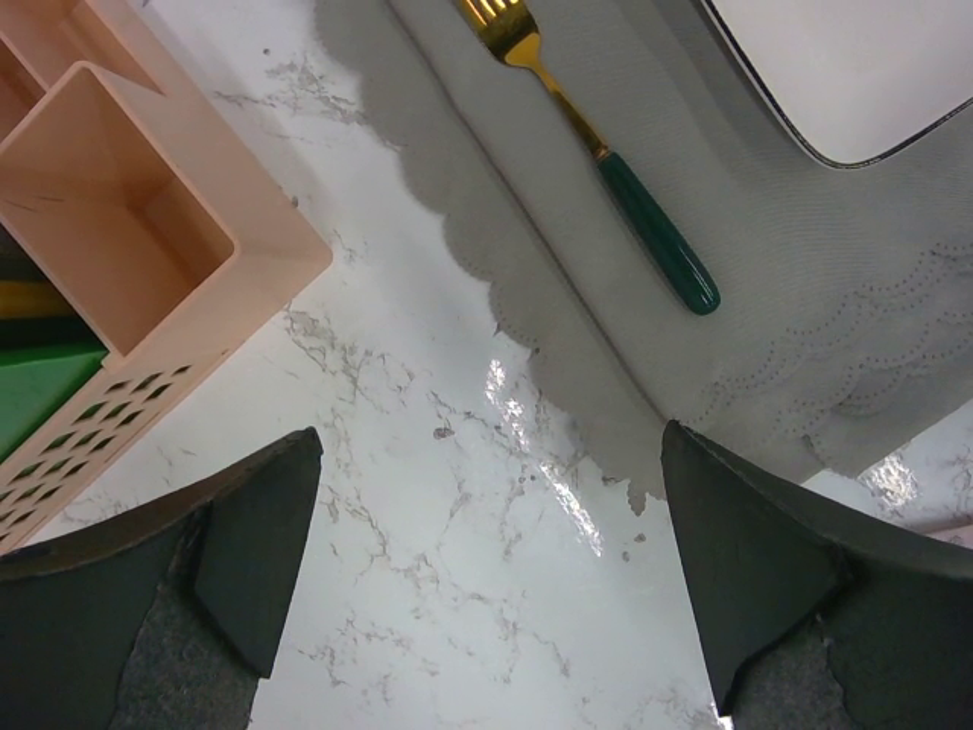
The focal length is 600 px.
Query: Quick one: lateral offset from the jaws to the plate located at x=859, y=76?
a) left 14.6 centimetres
b) right 14.6 centimetres
Result: b) right 14.6 centimetres
Query: Along the approach direction, how far must the gripper still advance to reach the plate located at x=859, y=76?
a) 15.6 centimetres
b) 8.2 centimetres
c) 4.3 centimetres
Result: a) 15.6 centimetres
Query: left/right distance from the fingertips to the gold fork located at x=505, y=23
(in cm)
Result: Right 0.7 centimetres.
Query: What's the remaining forward stroke to the gold fork located at x=505, y=23?
a) 44.8 centimetres
b) 19.7 centimetres
c) 29.7 centimetres
d) 13.1 centimetres
Result: b) 19.7 centimetres
